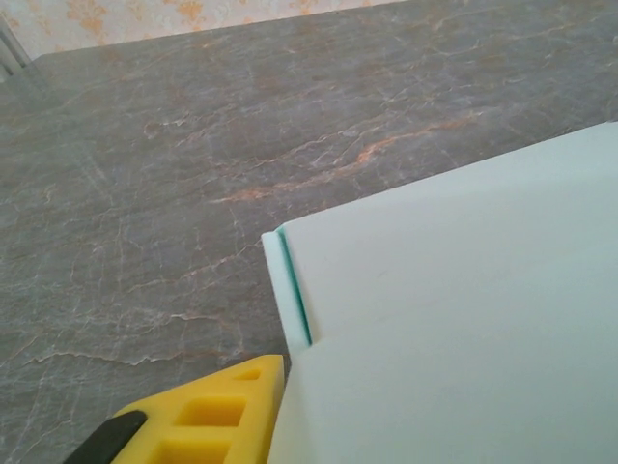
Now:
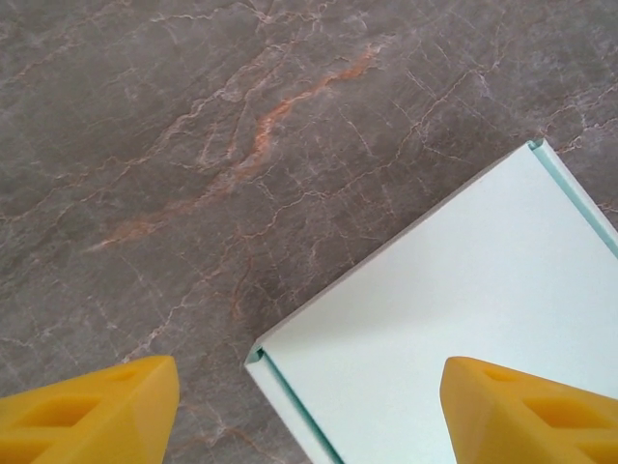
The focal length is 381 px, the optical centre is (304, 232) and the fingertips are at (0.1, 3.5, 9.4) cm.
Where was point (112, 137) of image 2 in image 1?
[260, 149]
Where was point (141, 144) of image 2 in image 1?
[276, 153]
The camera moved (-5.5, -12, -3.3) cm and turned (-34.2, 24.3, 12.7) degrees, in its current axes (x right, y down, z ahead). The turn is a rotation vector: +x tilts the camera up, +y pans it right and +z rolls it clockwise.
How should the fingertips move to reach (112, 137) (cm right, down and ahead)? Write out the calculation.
Match in image 1: (260, 149)
Lens distortion: small
Without the rotation = (260, 149) rotated by (34.2, -24.3, -12.7) degrees = (-69, -185)
Disparity in y = -185 - 137 = -322 px
Pixels from centre = -185 - 232 = -417 px
Depth = (focal length * move down - pixels from centre * move ahead) / disparity = (381 * (-12) - (-417) * (-3.3)) / (-322) = (-4572 - 1376.1) / (-322) = -5948.1 / (-322) = 18.5 cm
Right of the camera = (x - centre x) * depth / focal length = (112 - 304) * 18.5 / 381 = -9.3 cm
Down from the camera = (y - centre y) * depth / focal length = (137 - 232) * 18.5 / 381 = -4.6 cm
From the fingertips = (right, down, depth) - fingertips = (-9.3, -4.6, 18.5) - (0.1, 3.5, 9.4) = (-9.4, -8.1, 9.1) cm
Between the fingers? no
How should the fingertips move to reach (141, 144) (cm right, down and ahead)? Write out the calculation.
Match in image 1: (276, 153)
Lens distortion: small
Without the rotation = (276, 153) rotated by (34.2, -24.3, -12.7) degrees = (-32, -174)
Disparity in y = -174 - 144 = -318 px
Pixels from centre = -174 - 232 = -406 px
Depth = (focal length * move down - pixels from centre * move ahead) / disparity = (381 * (-12) - (-406) * (-3.3)) / (-318) = (-4572 - 1339.8) / (-318) = -5911.8 / (-318) = 18.6 cm
Right of the camera = (x - centre x) * depth / focal length = (141 - 304) * 18.6 / 381 = -8.0 cm
Down from the camera = (y - centre y) * depth / focal length = (144 - 232) * 18.6 / 381 = -4.3 cm
From the fingertips = (right, down, depth) - fingertips = (-8.0, -4.3, 18.6) - (0.1, 3.5, 9.4) = (-8.1, -7.8, 9.2) cm
Between the fingers? no
